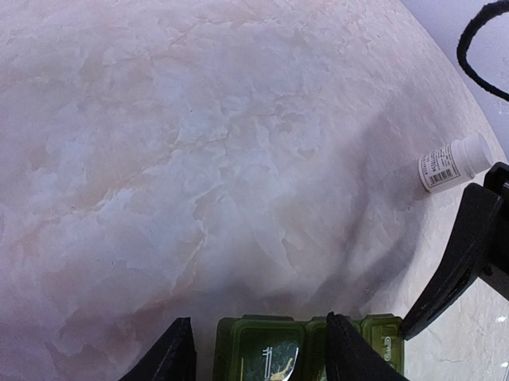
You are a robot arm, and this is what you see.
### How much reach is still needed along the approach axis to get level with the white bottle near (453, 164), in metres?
0.100 m.

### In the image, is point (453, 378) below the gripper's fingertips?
Yes.

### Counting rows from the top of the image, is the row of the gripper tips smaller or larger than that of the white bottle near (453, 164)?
Larger.

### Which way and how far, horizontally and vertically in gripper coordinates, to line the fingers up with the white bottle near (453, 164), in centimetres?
Right 14.6 cm; up 2.9 cm.

